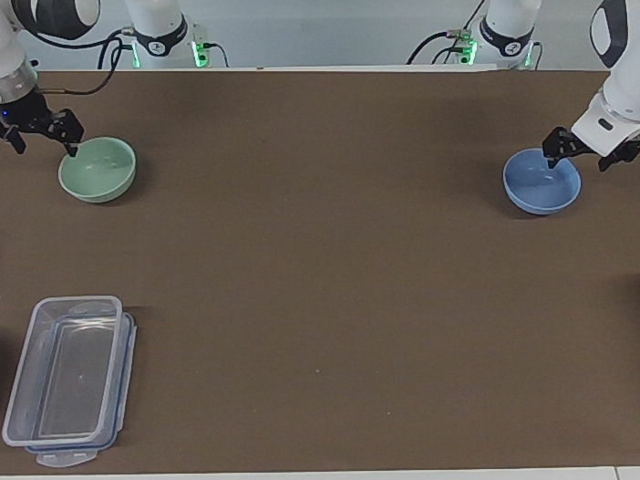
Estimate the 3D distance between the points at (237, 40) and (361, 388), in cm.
141.5
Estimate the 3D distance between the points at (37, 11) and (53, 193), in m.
0.388
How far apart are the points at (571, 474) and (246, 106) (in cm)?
86.6
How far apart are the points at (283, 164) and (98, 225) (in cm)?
35.6
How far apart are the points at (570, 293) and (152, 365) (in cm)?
69.1
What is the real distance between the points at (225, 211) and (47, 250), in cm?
31.1
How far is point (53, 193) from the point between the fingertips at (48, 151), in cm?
9.4
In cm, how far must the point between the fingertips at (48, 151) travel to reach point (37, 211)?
12.1
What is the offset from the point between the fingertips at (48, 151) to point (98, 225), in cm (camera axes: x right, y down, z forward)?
7.9, 13.4, 2.2
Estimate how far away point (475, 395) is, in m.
0.851
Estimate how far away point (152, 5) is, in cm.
120.7
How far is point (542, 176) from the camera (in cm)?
107.5
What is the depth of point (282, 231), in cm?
101.2
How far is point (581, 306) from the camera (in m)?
0.934
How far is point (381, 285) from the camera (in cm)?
95.2
